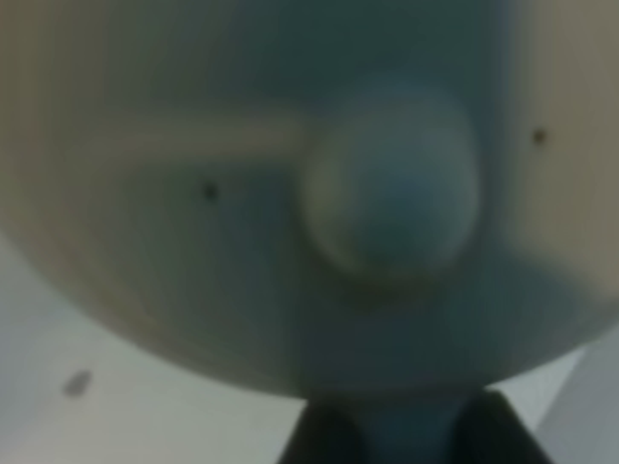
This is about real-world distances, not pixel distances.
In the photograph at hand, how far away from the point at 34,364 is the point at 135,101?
153 millimetres

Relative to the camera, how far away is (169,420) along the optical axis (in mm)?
283

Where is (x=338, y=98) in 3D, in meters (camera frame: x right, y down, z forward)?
(0.003, -0.013, 0.101)

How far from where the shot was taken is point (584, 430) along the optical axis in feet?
1.390

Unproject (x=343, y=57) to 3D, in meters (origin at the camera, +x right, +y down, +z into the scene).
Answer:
(0.003, -0.017, 0.099)

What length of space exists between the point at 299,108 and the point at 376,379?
3.2 cm

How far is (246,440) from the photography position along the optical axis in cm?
30.9

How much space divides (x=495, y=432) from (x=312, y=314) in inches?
0.88

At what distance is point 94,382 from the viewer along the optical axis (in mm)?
259

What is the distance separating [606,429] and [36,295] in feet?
0.917

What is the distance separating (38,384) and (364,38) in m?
0.174

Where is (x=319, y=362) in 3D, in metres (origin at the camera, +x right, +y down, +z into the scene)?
(0.001, 0.014, 0.114)

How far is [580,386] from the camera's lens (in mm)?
400

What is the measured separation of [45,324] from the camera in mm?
239

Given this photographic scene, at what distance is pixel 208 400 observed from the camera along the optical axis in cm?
28.7

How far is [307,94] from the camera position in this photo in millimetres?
101

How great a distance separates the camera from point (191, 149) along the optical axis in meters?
0.105

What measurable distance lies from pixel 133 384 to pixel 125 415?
0.011 metres
